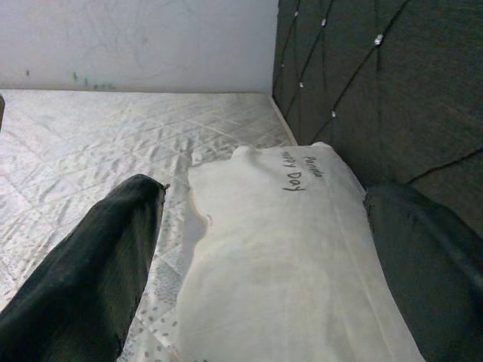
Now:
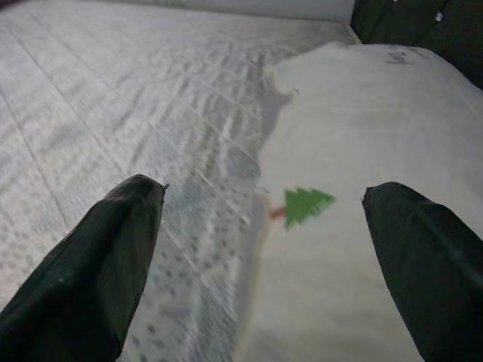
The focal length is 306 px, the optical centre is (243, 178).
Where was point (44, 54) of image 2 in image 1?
out of view
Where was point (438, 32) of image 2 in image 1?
[335, 126]
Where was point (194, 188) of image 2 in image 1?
hidden
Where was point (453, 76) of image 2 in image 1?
[338, 200]
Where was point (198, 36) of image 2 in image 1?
[128, 124]
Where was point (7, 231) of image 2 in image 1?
out of view
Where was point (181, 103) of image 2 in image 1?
hidden
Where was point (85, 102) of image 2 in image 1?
[4, 229]
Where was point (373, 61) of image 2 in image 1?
[273, 188]
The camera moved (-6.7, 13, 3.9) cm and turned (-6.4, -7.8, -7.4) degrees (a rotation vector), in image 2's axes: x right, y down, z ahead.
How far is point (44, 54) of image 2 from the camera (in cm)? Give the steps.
Same point in image 1: out of view, so can't triangulate
Estimated depth ≈ 81.0 cm
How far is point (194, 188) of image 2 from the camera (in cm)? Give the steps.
Same point in image 1: hidden, so can't triangulate
Estimated depth ≈ 45.6 cm
